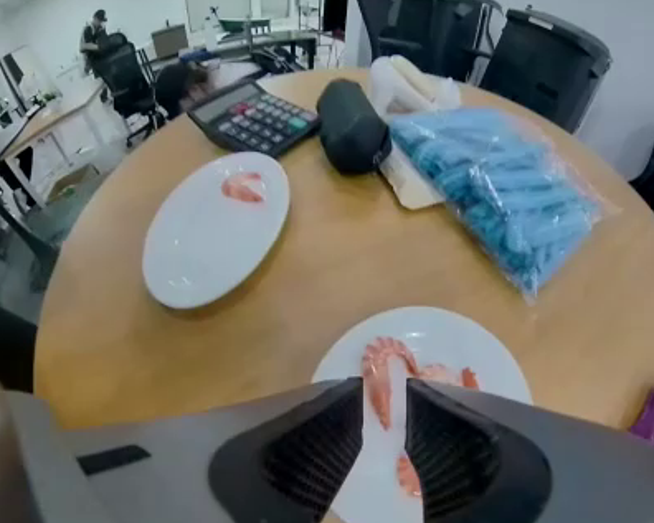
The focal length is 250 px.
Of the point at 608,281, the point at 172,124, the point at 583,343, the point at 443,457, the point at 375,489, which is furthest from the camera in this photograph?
the point at 172,124

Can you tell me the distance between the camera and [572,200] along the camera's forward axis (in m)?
0.193

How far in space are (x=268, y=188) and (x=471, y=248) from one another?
0.206 metres

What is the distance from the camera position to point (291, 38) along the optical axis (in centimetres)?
152.5

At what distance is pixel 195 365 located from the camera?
17.0 cm

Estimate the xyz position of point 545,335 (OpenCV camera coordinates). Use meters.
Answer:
(0.183, 0.067, 0.156)

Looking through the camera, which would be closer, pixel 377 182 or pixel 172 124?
pixel 377 182

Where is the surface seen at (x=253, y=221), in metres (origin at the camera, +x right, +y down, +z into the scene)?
(-0.067, -0.035, 0.227)

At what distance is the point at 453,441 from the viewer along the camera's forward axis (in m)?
0.066

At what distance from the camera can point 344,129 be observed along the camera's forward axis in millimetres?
217

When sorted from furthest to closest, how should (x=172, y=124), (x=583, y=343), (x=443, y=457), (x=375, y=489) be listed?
1. (x=172, y=124)
2. (x=583, y=343)
3. (x=375, y=489)
4. (x=443, y=457)

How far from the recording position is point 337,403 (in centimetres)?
9.0

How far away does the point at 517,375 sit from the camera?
13.5 centimetres

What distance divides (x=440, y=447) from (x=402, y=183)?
0.228 m

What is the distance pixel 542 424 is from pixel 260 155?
0.994 ft

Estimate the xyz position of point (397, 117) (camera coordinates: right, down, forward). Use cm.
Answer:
(8.0, -17.8, 27.2)

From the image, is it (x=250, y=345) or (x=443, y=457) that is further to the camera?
(x=250, y=345)

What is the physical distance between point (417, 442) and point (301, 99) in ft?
1.531

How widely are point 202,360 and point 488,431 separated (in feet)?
0.592

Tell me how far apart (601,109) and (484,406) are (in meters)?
2.027

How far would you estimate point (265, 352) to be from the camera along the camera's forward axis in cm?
17.3

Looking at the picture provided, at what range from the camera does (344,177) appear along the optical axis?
26.7 centimetres

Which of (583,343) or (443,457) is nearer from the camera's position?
(443,457)
